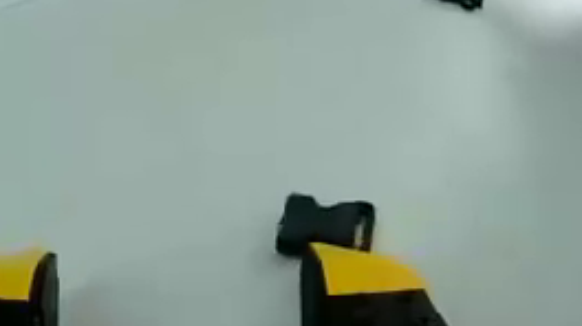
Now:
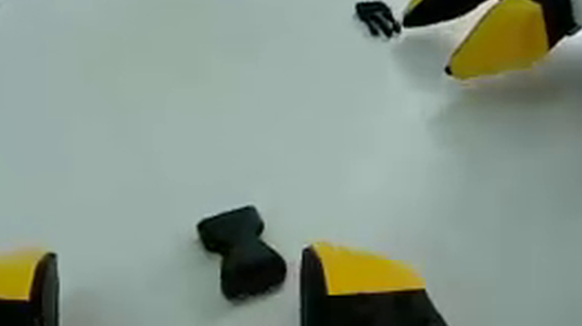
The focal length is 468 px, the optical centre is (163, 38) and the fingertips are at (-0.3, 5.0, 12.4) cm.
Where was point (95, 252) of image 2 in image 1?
[130, 245]
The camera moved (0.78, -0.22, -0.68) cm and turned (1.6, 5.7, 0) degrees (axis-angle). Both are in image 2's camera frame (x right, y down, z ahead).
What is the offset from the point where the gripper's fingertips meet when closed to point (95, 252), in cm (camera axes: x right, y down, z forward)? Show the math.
In image 1: (130, 245)
Lens distortion: too large to triangulate
Depth by eye ≈ 14.1 cm
Right of the camera ≈ -2.2 cm
Down from the camera ≈ 7.0 cm
Offset = (right, down, depth) − fingertips = (-2.2, 7.0, 14.1) − (-0.3, 5.0, 12.4) = (-1.9, 2.0, 1.7) cm
Between the fingers? no
